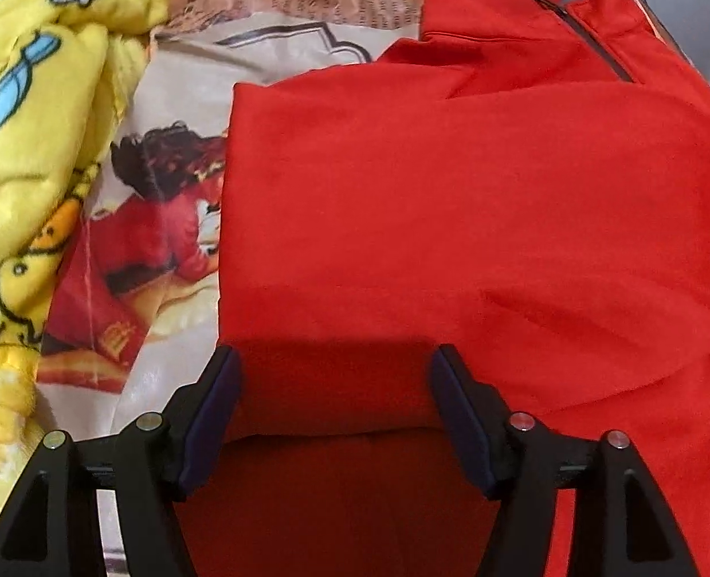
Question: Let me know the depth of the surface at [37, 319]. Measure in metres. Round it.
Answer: 0.11 metres.

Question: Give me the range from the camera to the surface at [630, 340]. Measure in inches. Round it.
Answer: 4 inches.

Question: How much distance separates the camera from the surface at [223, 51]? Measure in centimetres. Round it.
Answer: 21 centimetres.

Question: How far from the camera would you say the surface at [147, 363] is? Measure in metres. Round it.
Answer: 0.14 metres.

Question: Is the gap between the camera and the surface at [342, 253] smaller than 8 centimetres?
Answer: No.

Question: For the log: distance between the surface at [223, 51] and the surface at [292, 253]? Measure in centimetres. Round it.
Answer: 19 centimetres.

